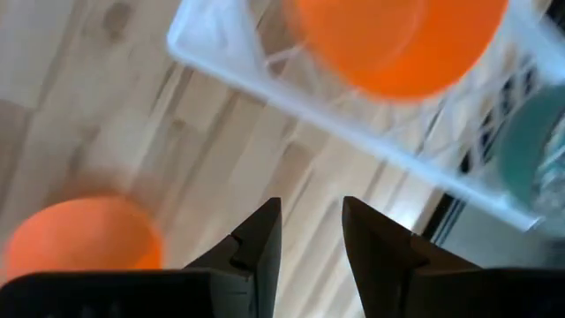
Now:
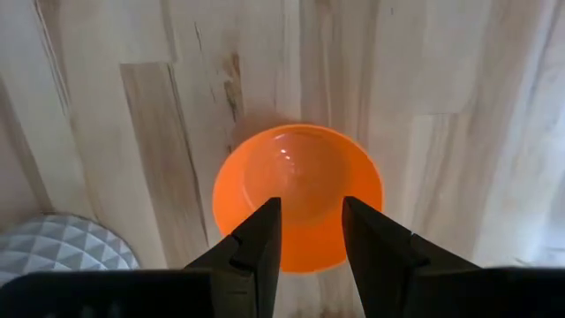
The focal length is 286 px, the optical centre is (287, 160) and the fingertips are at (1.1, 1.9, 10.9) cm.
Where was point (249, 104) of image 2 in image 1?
[90, 168]
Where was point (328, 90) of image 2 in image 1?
[160, 179]
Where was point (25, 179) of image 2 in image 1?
out of view
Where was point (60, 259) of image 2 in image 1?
out of view
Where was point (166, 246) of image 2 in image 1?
out of view
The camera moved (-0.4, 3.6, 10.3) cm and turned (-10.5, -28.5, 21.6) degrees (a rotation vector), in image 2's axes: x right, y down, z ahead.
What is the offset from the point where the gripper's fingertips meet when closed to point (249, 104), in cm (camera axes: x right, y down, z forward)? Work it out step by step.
In image 1: (90, 168)
Lens distortion: small
With the camera's turn undone = (90, 168) rotated by (10.5, 28.5, -21.6) degrees = (259, 154)
Shift in y = 154 - 104 = 50 px
Pixels from centre = 154 - 160 = -6 px
Depth = (focal length * move down - pixels from centre * move ahead) / shift = (286 * 3.6 - (-6) * 10.3) / 50 = (1029.6 - (-61.8)) / 50 = 1091.4 / 50 = 21.8 cm
Right of the camera = (x - centre x) * depth / focal length = (249 - 287) * 21.8 / 286 = -2.9 cm
Down from the camera = (y - centre y) * depth / focal length = (104 - 160) * 21.8 / 286 = -4.3 cm
Offset = (right, down, depth) - fingertips = (-2.9, -4.3, 21.8) - (1.1, 1.9, 10.9) = (-4.0, -6.2, 10.9) cm
Between the fingers? no
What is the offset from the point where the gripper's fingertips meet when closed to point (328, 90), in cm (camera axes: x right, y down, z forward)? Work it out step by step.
In image 1: (160, 179)
Lens distortion: small
With the camera's turn undone = (160, 179) rotated by (10.5, 28.5, -21.6) degrees = (312, 143)
Shift in y = 143 - 90 = 53 px
Pixels from centre = 143 - 160 = -17 px
Depth = (focal length * move down - pixels from centre * move ahead) / shift = (286 * 3.6 - (-17) * 10.3) / 53 = (1029.6 - (-175.1)) / 53 = 1204.7 / 53 = 22.7 cm
Right of the camera = (x - centre x) * depth / focal length = (328 - 287) * 22.7 / 286 = 3.3 cm
Down from the camera = (y - centre y) * depth / focal length = (90 - 160) * 22.7 / 286 = -5.6 cm
Offset = (right, down, depth) - fingertips = (3.3, -5.6, 22.7) - (1.1, 1.9, 10.9) = (2.2, -7.5, 11.8) cm
Between the fingers? no
